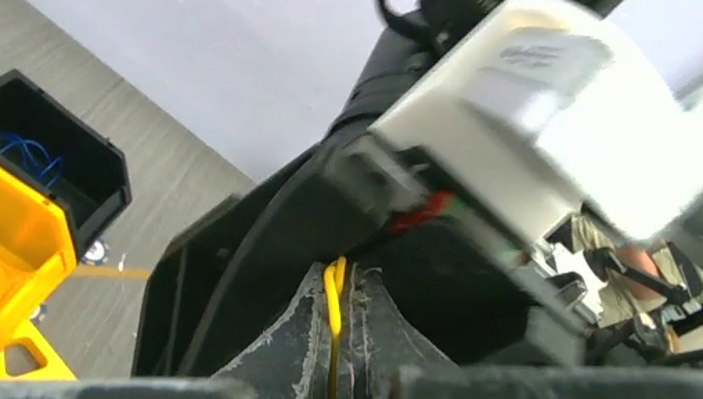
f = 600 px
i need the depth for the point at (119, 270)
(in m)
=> 0.666 m
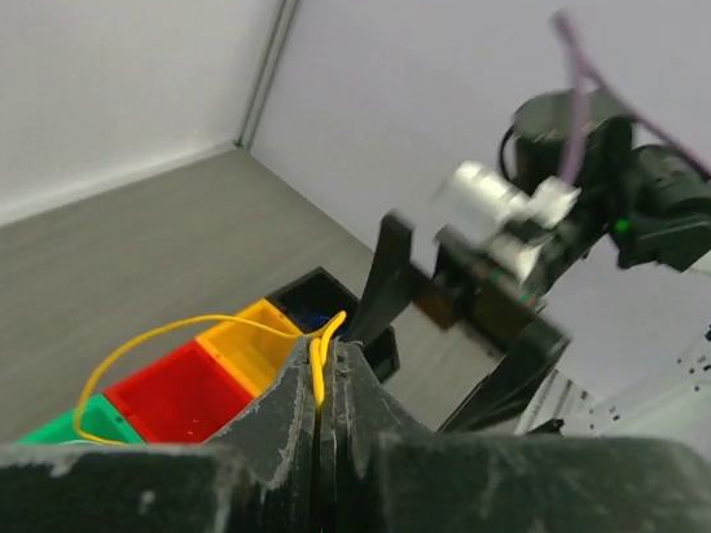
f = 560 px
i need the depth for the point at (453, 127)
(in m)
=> 0.915 m
